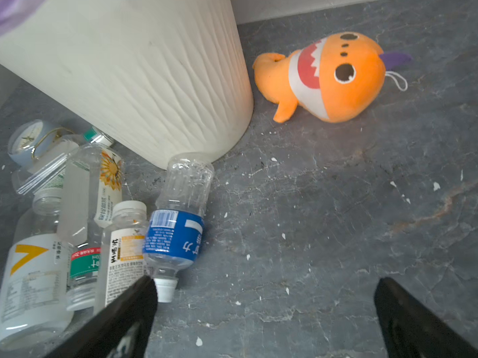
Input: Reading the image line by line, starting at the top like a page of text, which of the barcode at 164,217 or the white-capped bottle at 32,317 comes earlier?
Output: the barcode
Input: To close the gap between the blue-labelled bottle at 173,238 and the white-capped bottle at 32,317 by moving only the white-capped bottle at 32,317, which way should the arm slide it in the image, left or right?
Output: right
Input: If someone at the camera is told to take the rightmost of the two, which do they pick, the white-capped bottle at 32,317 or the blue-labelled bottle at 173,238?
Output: the blue-labelled bottle
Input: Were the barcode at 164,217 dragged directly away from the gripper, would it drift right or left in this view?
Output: left
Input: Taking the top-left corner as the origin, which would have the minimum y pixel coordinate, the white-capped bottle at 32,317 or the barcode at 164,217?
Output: the barcode
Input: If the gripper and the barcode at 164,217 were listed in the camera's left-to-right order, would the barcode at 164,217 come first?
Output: yes
